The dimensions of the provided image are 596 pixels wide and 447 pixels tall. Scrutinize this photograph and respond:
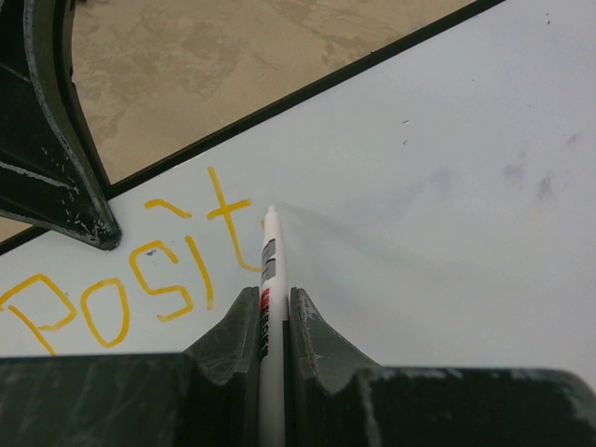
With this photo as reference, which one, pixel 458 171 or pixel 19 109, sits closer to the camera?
pixel 19 109

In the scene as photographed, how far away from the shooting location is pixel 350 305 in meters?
0.23

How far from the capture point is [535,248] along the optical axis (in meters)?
0.24

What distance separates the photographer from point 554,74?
21.2 centimetres

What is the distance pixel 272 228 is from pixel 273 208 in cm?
2.7

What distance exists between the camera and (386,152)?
0.21 metres

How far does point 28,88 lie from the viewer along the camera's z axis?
0.15 m

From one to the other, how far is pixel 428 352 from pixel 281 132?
16.0 centimetres

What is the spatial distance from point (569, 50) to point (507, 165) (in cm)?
6.3

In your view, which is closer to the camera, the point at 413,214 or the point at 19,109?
the point at 19,109

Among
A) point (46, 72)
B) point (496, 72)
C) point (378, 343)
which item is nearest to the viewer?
point (46, 72)

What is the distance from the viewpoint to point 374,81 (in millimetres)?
199

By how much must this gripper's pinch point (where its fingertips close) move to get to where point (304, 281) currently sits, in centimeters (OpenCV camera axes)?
(1.2, 0.4, 7.7)

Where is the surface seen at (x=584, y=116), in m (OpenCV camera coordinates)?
(0.153, -0.057, 0.221)

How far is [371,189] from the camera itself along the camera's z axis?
8.46 inches

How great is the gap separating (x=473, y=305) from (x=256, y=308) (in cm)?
17.7

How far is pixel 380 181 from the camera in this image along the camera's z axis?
21.4 centimetres

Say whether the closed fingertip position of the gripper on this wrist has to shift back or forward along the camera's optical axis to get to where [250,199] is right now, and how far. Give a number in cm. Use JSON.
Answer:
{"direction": "forward", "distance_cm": 5.9}

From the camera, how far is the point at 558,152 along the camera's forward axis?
225 millimetres

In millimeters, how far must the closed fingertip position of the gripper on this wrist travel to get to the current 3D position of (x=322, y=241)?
77

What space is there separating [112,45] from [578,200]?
47.9cm

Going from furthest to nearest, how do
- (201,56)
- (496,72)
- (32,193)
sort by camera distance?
1. (201,56)
2. (496,72)
3. (32,193)

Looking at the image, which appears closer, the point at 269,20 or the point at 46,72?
the point at 46,72

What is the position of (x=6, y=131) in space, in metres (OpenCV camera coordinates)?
(-0.117, -0.037, 0.157)

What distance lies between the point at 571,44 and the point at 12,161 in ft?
0.88

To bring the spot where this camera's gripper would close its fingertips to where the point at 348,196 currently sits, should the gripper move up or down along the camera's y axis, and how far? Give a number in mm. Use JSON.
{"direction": "up", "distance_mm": 43}

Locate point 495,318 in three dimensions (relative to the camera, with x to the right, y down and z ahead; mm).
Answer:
(121, 58, 250)
